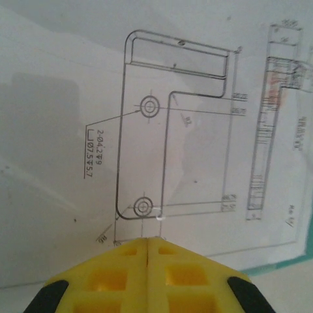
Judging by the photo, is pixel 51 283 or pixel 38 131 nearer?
pixel 51 283

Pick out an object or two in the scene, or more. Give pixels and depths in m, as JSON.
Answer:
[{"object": "printed white sheet", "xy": [32, 163], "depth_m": 0.089}]

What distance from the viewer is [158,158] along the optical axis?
10.9 centimetres

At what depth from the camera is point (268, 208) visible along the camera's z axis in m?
0.143

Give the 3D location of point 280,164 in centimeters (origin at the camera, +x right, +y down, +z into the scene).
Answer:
(6.6, 0.4, 14.1)

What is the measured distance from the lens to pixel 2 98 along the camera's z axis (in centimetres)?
8.2

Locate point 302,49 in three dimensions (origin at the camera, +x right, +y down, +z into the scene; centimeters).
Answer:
(7.7, -5.6, 13.7)

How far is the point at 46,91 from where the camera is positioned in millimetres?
88

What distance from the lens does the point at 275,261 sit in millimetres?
156

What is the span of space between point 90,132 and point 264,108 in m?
0.088

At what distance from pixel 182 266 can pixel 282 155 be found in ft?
0.318

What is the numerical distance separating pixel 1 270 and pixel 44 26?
86 mm

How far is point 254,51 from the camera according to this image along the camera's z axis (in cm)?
12.4

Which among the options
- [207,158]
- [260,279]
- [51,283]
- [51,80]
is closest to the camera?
[51,283]

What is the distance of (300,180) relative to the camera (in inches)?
5.91

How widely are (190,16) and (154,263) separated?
0.316ft

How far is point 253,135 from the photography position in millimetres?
130
